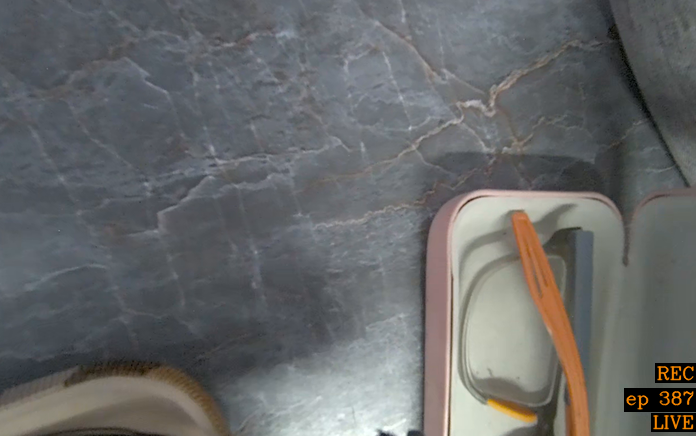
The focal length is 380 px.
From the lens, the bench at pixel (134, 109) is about 107 mm away.
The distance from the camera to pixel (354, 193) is 118 mm.
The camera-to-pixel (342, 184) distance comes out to 118 mm.
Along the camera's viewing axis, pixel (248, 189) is 113 mm out.
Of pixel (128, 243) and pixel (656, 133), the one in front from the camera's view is pixel (128, 243).
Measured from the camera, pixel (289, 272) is 116 mm away.
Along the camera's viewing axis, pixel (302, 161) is 115 mm out.
